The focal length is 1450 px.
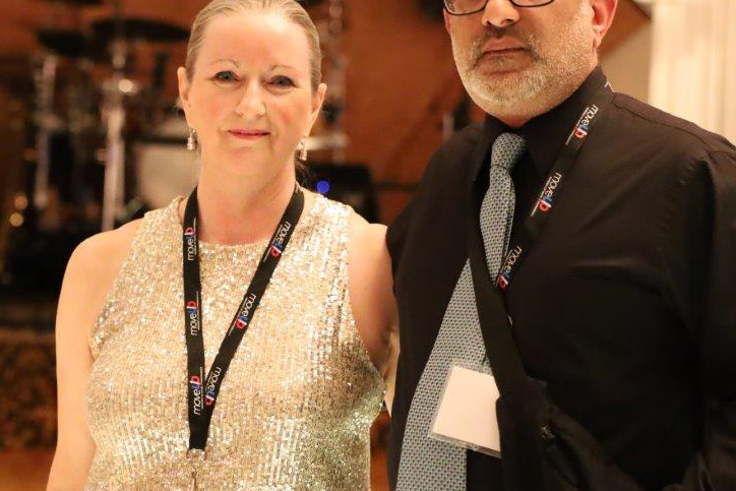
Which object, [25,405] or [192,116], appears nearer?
[192,116]

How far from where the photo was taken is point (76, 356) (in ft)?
6.34

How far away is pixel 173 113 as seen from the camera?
7.45m

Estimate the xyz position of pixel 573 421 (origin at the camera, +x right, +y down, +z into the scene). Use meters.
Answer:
(0.20, 0.17, 1.42)

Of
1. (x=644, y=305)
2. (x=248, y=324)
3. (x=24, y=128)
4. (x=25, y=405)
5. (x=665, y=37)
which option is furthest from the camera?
(x=665, y=37)

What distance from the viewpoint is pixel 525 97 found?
1.54m

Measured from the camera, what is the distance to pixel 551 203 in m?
1.49

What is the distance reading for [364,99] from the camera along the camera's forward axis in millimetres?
8905

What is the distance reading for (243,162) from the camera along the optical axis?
1806mm

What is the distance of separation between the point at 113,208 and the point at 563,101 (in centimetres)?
578

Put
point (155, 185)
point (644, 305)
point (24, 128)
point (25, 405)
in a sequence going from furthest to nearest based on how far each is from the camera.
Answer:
1. point (24, 128)
2. point (155, 185)
3. point (25, 405)
4. point (644, 305)

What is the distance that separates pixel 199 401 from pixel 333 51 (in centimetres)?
669

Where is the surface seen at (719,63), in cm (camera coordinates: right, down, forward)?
(272, -141, 1121)

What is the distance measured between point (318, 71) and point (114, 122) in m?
5.34

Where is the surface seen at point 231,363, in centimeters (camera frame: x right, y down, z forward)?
(-17, 15, 179)

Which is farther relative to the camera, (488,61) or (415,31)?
(415,31)

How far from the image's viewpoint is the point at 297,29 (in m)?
1.86

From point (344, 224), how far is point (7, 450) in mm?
4072

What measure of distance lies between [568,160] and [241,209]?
1.77ft

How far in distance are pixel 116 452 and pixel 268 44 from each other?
0.55 m

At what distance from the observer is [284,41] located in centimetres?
183

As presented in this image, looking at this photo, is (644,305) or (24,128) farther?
(24,128)

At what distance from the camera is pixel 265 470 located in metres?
1.76
